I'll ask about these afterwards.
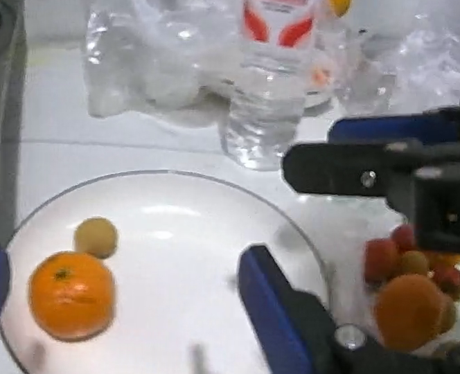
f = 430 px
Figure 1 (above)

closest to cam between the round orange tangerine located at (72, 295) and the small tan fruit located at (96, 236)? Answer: Looks like the round orange tangerine.
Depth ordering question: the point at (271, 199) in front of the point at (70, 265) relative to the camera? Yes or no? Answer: No.
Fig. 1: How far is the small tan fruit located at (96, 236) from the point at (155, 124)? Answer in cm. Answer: approx 18.7 cm
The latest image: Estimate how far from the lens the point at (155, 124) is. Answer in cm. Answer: That's 39.7 cm.
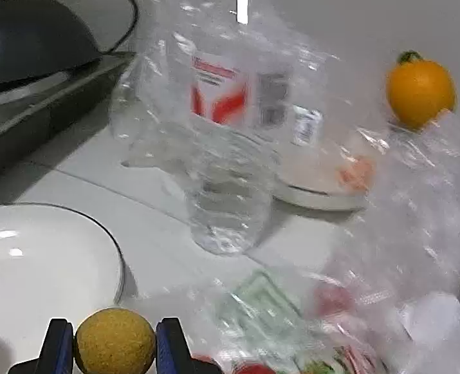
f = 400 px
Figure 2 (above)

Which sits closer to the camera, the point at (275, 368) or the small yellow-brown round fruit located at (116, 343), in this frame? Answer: Looks like the small yellow-brown round fruit located at (116, 343).
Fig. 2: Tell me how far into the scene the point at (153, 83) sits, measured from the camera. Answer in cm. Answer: The camera is 35.2 cm from the point at (153, 83).
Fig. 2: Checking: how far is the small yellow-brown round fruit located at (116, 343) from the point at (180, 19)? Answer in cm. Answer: Approximately 27.3 cm.
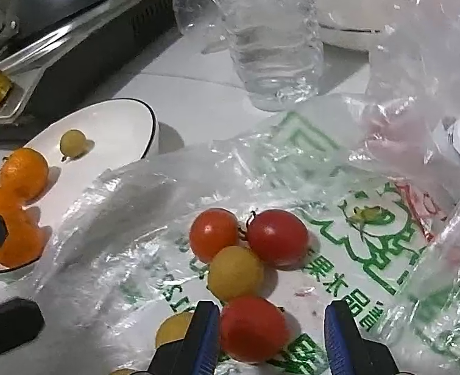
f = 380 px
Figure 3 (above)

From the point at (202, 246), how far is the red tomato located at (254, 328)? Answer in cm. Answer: 5.5 cm
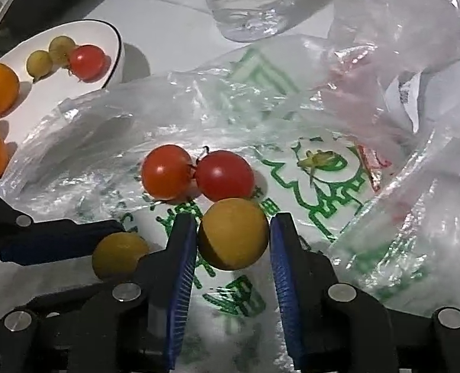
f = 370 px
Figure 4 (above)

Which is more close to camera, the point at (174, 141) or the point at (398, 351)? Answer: That would be the point at (398, 351).
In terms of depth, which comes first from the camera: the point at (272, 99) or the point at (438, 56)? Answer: I'd say the point at (438, 56).
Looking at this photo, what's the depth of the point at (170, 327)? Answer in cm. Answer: About 7.7 cm.
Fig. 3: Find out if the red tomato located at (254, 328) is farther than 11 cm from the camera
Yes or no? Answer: Yes.
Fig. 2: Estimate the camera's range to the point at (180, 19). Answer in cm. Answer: Roughly 30.5 cm from the viewpoint.
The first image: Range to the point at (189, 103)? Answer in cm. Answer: Its depth is about 42.4 cm.
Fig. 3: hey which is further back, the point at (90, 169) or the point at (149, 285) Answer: The point at (90, 169).
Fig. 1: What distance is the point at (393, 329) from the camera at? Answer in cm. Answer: About 21.6 cm.
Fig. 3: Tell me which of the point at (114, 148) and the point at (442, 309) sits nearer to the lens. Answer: That would be the point at (442, 309).
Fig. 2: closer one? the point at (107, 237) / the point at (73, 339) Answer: The point at (73, 339) is in front.
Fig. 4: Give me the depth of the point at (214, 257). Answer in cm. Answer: 11.9 cm.
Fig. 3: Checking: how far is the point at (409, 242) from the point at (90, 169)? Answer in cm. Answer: The distance is about 23.6 cm.
